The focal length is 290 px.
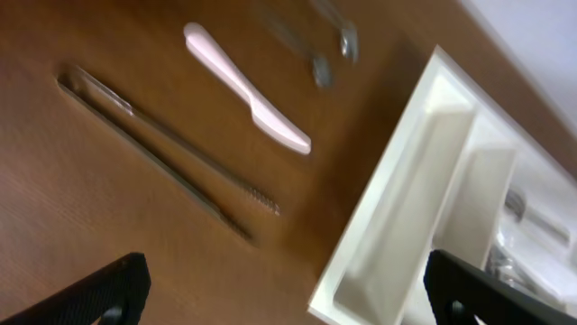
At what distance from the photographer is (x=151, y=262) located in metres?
0.255

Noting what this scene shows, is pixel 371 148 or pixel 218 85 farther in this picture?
pixel 371 148

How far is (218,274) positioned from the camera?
0.273 metres

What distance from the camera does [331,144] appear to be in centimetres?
34.2

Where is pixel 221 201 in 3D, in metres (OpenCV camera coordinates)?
(-0.067, 0.037, 0.286)

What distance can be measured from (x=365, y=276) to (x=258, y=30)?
0.993 ft

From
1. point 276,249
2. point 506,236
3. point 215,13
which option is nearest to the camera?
point 276,249

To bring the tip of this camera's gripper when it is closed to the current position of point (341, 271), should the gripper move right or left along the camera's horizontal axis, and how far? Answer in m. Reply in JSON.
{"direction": "right", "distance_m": 0.048}

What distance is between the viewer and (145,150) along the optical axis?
0.269 m

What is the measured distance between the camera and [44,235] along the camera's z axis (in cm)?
23.1

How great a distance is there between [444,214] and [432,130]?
114mm

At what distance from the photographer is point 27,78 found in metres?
0.246

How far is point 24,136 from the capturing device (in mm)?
238

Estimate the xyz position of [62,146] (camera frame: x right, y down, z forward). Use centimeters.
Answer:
(-19.3, -1.4, 24.6)

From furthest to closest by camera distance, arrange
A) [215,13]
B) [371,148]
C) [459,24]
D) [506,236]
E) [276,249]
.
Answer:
1. [459,24]
2. [506,236]
3. [371,148]
4. [215,13]
5. [276,249]

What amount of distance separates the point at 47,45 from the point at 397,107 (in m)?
0.382

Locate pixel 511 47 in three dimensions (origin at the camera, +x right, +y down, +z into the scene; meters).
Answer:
(0.379, -0.198, 0.494)

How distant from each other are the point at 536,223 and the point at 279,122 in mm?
421

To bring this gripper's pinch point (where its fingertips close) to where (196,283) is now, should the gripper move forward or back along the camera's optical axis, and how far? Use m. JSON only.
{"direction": "forward", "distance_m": 0.170}

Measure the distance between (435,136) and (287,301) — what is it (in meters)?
0.287

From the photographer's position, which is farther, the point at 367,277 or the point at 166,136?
the point at 367,277

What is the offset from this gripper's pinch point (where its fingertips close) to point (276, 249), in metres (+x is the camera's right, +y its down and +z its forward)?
(-0.013, 0.053, 0.202)

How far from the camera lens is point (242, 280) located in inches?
11.03

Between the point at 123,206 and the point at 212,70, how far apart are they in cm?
15.7

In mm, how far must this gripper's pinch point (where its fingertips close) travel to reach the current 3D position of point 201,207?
201

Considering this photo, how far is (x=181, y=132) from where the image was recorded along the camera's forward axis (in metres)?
0.284
